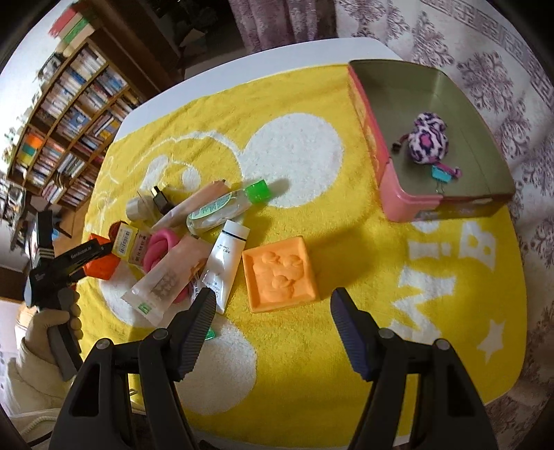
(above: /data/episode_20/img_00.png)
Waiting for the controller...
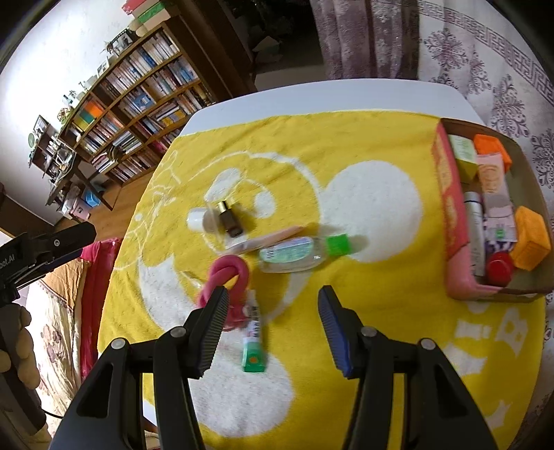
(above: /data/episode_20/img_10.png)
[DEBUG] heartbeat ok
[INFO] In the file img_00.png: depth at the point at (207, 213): 218 millimetres
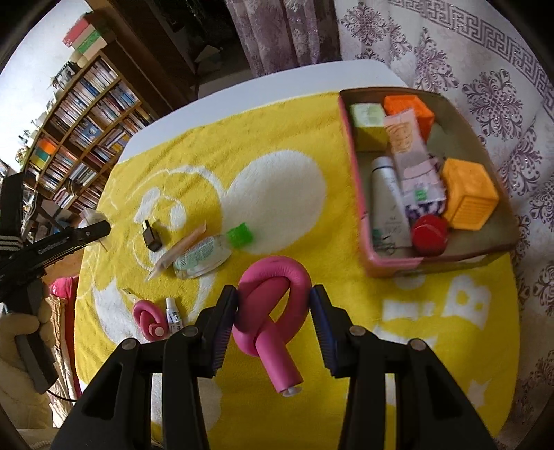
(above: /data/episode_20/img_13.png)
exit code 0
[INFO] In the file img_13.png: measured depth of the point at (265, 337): 93 millimetres
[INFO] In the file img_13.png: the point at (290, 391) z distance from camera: 75 millimetres
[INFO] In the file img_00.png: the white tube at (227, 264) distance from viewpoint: 209 millimetres
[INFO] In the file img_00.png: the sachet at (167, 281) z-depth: 190 millimetres
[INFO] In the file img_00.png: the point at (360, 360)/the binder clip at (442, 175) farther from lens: The binder clip at (442, 175)
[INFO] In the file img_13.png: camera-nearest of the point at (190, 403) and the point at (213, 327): The point at (190, 403)
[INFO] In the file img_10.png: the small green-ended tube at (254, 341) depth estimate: 202 millimetres
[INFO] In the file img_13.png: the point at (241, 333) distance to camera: 95 millimetres
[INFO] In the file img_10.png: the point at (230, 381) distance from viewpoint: 191 millimetres
